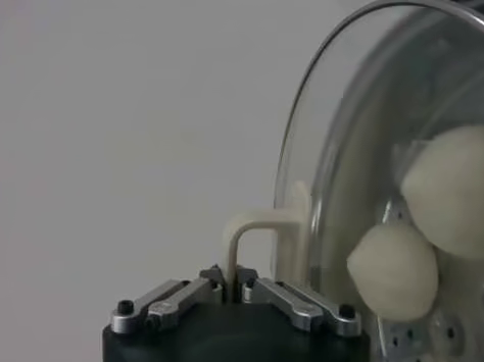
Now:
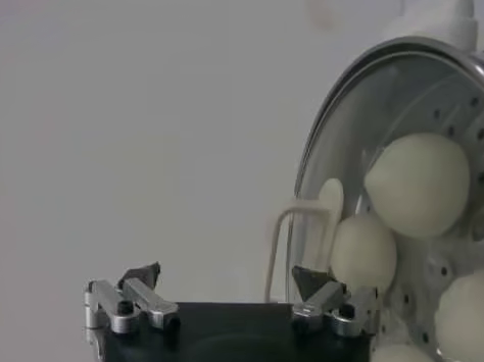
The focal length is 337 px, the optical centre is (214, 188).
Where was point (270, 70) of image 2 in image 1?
[281, 56]
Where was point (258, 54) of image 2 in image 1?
[269, 38]
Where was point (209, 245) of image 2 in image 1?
[216, 252]
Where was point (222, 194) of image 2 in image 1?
[229, 196]
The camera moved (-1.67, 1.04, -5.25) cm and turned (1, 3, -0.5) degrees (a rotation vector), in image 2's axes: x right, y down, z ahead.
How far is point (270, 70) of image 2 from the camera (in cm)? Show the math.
Match in image 1: (281, 56)
Lens distortion: small
Corrected for the turn = (281, 56) rotated by (-1, -3, 0.5) degrees = (264, 64)
Disparity in x = 264 - 270 = -6 px, too small to triangulate
Estimated depth ≈ 53.0 cm
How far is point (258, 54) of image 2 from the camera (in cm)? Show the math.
Match in image 1: (269, 38)
Lens distortion: small
Corrected for the turn = (269, 38) rotated by (-1, -3, 0.5) degrees = (252, 46)
Disparity in y = 46 - 54 = -8 px, too small to triangulate
Estimated depth ≈ 52.6 cm
